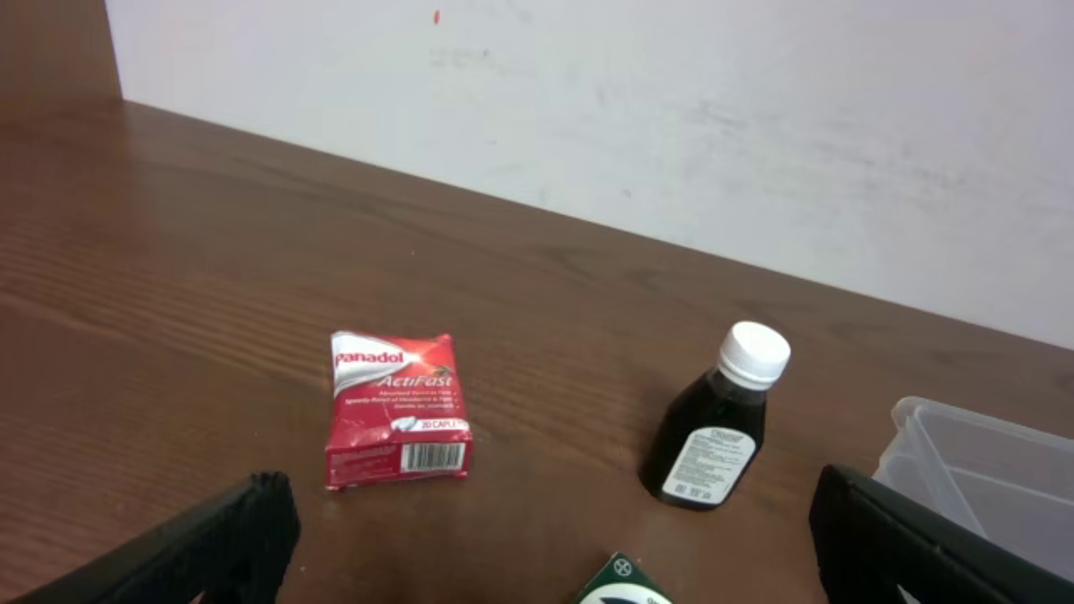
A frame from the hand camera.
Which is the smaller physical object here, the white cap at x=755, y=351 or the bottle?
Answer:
white cap
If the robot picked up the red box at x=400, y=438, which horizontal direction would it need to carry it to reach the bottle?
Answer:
right
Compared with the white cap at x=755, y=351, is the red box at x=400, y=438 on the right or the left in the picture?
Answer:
left
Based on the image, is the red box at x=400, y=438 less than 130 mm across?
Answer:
yes
